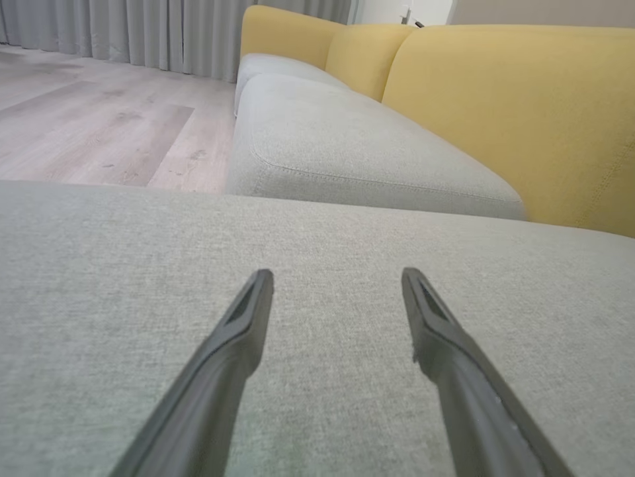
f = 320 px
The additional distance from the camera to point [281, 38], beyond point [175, 130], is 0.890 m.
Point [580, 196] has a depth from the camera of 0.579 m.
The vector from point [580, 196] to point [175, 130] has a length of 1.635 m.
From where the picture was taken, point [215, 48] is about 3.122 m away.
The depth at point [63, 423] is 0.097 m.
From the lens, point [316, 186] is about 0.497 m away.
From the viewpoint of this photo, point [29, 347] is 0.117 m away.
